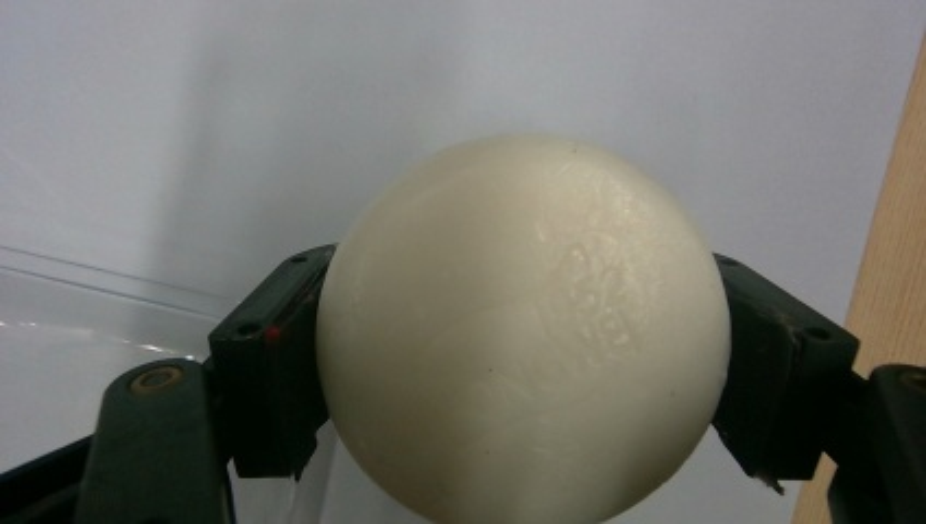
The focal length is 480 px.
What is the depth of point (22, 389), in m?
0.131
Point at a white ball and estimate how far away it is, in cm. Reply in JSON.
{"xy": [525, 322], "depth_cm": 6.5}
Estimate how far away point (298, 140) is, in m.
0.126
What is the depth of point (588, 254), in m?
0.065
